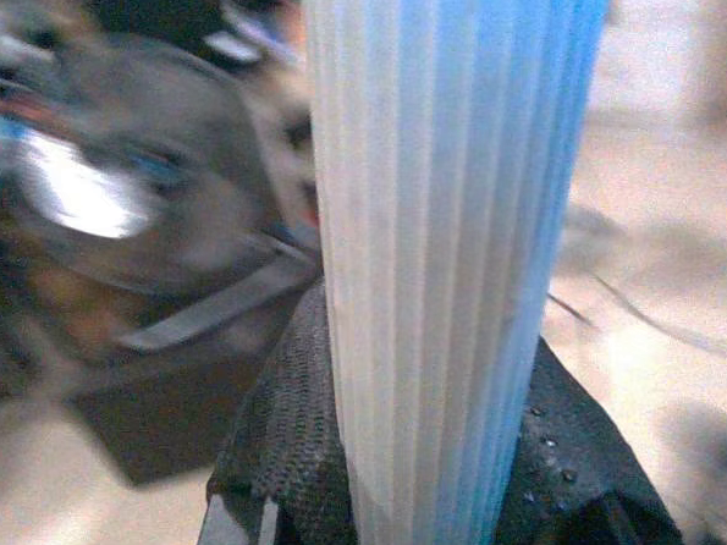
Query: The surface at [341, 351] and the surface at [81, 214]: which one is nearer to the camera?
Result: The surface at [341, 351], it seems.
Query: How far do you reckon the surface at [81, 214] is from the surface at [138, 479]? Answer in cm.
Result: My estimate is 53.4 cm.
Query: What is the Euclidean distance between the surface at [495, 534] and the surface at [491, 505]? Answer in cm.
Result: Roughly 0.7 cm in a straight line.
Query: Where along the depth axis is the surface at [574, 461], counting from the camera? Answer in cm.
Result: 5.7 cm, roughly.
